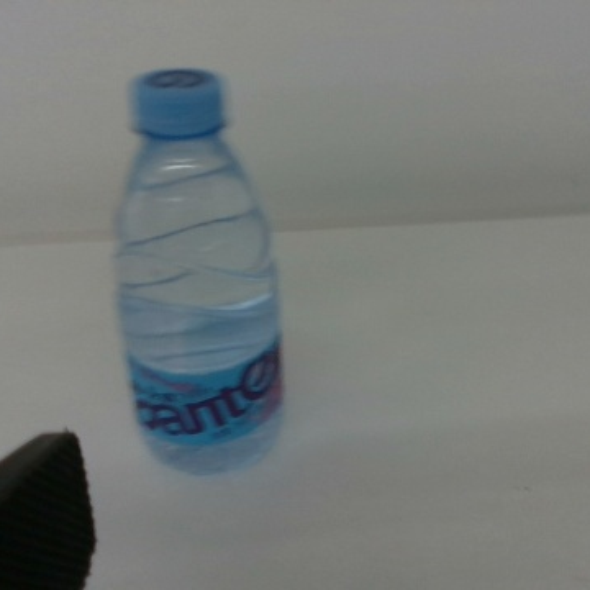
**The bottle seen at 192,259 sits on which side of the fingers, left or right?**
Left, as far as I can tell.

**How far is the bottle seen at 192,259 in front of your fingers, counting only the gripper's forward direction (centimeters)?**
14.4 centimeters.

